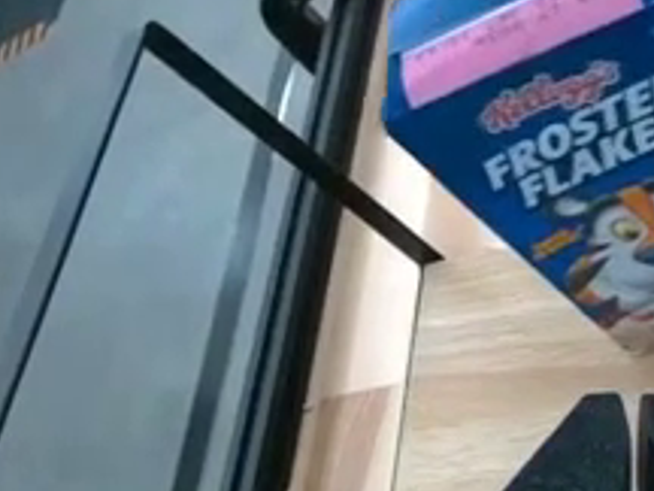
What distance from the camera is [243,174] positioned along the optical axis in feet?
7.375

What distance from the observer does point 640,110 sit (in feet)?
0.646

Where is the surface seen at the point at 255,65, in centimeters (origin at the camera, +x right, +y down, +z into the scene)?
(-15.5, -43.2, 245.5)

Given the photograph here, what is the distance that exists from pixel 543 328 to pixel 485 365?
2.3cm

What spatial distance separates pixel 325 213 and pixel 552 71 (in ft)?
0.963

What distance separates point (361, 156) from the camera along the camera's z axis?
498 millimetres

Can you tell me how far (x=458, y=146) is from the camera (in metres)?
0.213

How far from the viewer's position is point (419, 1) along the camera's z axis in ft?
0.719

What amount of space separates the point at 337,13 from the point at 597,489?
49.8 cm

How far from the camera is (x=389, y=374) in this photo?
1.346 ft

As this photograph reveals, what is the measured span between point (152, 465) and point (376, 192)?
1576mm

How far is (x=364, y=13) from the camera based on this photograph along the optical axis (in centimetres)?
54.5

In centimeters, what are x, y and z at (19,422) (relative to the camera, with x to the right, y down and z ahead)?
(-65.5, 39.3, 234.7)

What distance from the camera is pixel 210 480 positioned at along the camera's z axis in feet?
5.972

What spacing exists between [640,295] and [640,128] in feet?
0.212

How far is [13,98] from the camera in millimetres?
3309

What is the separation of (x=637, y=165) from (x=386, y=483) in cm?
20.9

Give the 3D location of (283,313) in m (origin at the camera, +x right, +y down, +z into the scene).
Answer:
(-0.017, 0.031, 0.452)
